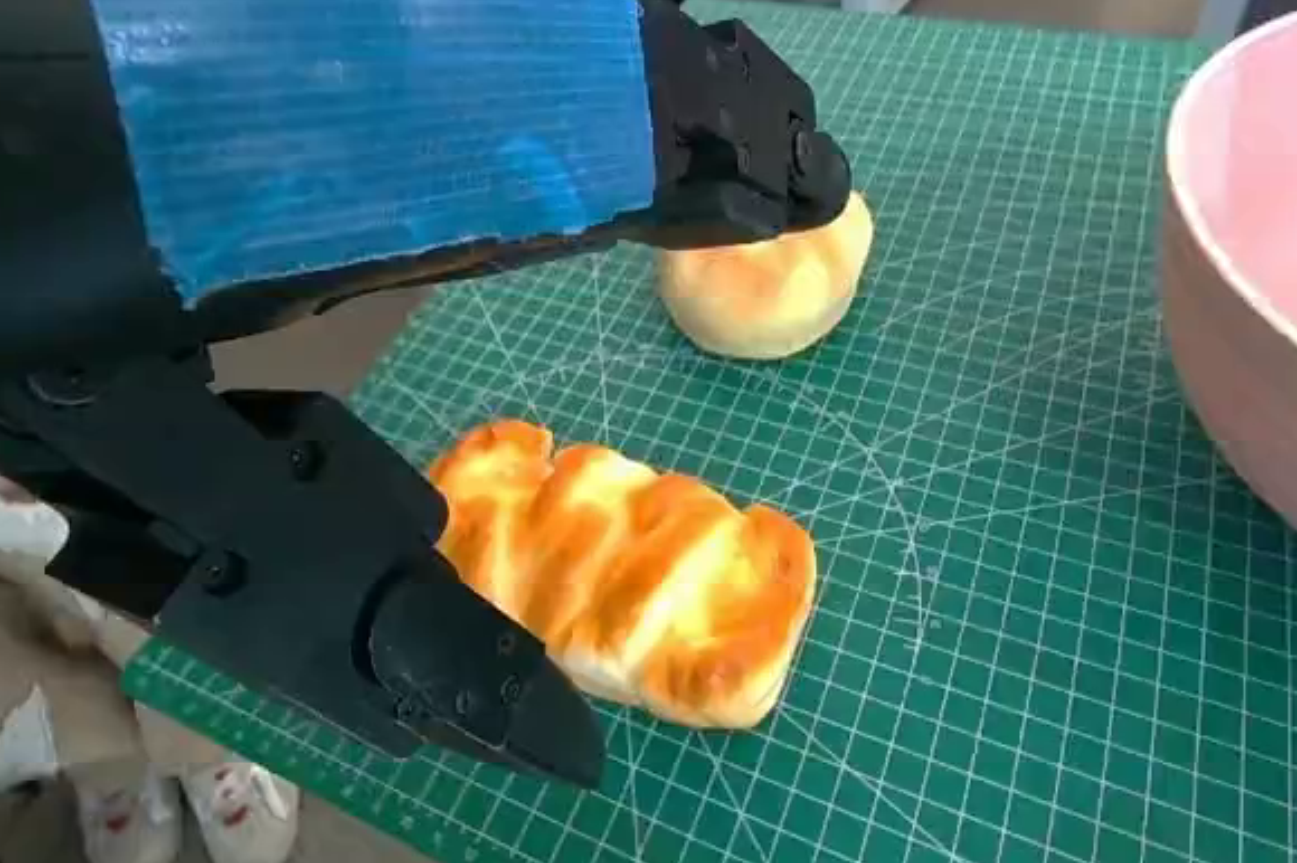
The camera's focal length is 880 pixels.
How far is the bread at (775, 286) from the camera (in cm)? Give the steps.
Real span ≈ 6.8 cm
Opposite edges: (674, 318), (864, 259)
Apparent span = √((864 − 674)² + (318 − 259)²) = 199 px
Distance from the camera = focal length × real span / apparent span = 880 × 6.8 / 199 = 30.1 cm
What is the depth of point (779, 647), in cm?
20.5
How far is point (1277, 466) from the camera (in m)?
0.195
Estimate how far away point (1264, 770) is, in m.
0.206
